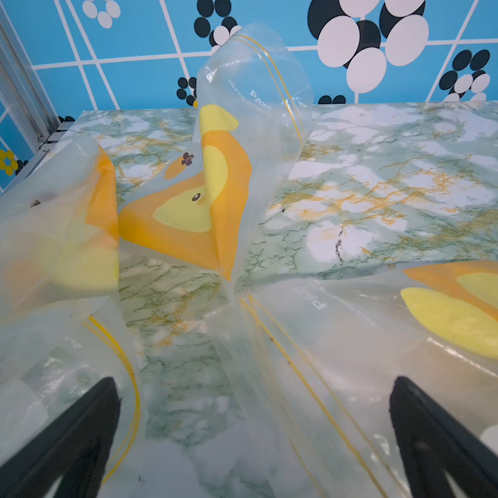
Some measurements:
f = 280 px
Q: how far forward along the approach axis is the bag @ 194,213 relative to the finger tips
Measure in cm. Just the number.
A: 11.2
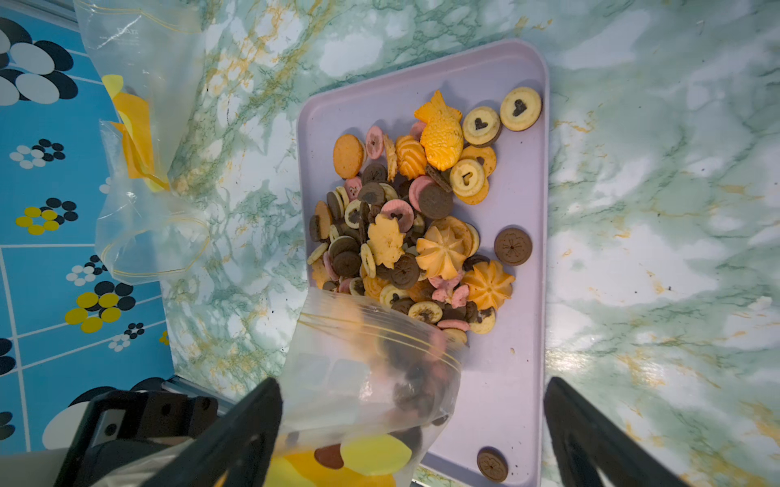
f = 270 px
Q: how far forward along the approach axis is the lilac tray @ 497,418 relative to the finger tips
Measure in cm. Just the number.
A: 9.8
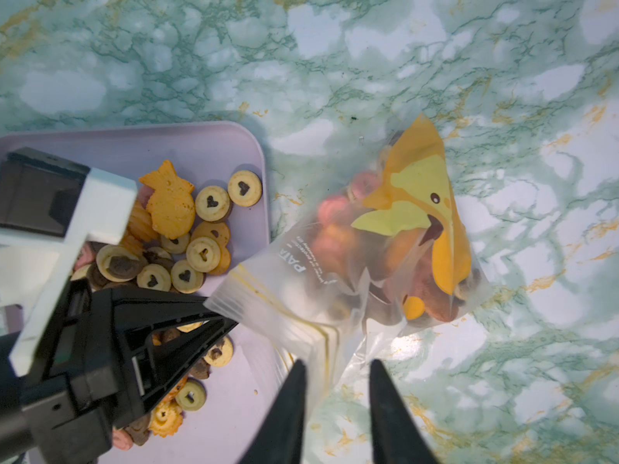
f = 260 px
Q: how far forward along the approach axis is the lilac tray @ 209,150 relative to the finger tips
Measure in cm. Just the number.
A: 17.7
